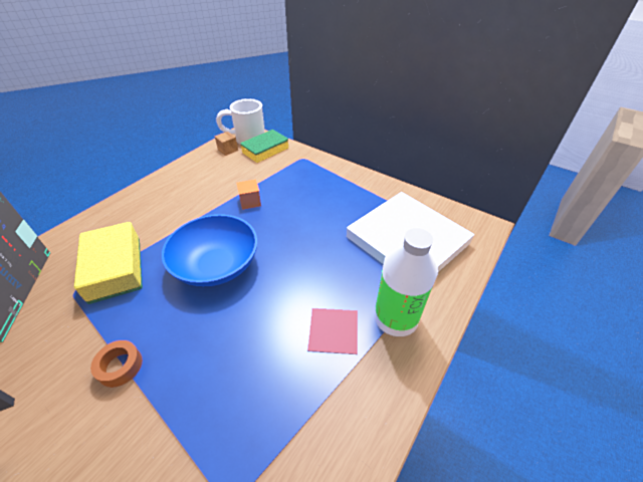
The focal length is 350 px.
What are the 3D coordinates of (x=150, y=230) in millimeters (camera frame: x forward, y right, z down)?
(601, -295, -18)

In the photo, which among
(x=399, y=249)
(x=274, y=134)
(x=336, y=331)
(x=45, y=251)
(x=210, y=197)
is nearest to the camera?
(x=399, y=249)

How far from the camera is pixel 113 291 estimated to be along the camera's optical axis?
0.492m

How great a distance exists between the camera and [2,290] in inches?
18.12

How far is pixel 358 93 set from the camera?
2.849 feet

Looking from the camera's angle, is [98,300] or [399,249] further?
[98,300]

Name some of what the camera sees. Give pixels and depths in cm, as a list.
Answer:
- tile (333, 331): 46.0 cm
- box (401, 218): 58.7 cm
- cube (248, 194): 61.6 cm
- sponge (109, 263): 49.2 cm

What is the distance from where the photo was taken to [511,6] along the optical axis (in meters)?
0.597

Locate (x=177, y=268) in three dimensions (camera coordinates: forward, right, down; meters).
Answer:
(0.515, -0.213, 0.041)

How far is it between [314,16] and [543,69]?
1.650 ft

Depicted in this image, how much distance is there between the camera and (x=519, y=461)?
3.341 ft

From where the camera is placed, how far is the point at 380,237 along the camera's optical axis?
555 millimetres

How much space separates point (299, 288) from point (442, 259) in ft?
0.714

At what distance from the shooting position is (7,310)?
1.526ft

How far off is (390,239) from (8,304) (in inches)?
21.35

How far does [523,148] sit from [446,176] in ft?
0.595

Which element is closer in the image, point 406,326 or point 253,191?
point 406,326

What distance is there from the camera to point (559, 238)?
1.647m
